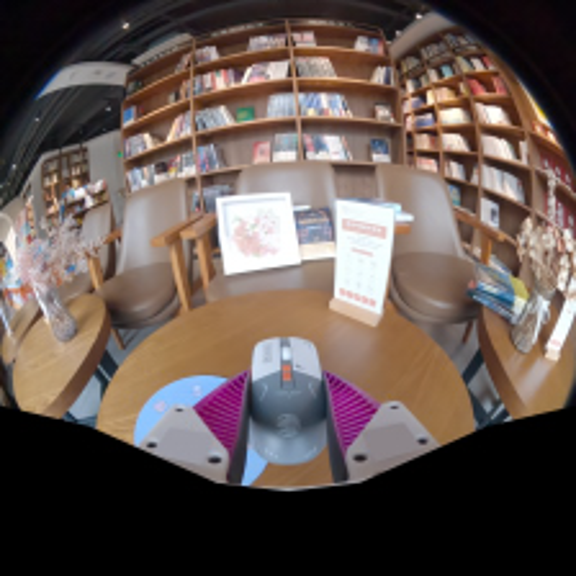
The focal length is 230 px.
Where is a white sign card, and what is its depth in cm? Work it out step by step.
Pixel: (255, 230)
Edges: (219, 236), (295, 225)
Span in pixels = √((295 - 219)² + (236 - 225)²) = 77 px
True span ≈ 29.2 cm
Depth = focal length · true span / span in pixels = 230 · 29.2 / 77 = 87.2 cm
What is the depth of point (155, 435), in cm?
6.6
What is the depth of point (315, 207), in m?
0.919
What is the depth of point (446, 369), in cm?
28.5
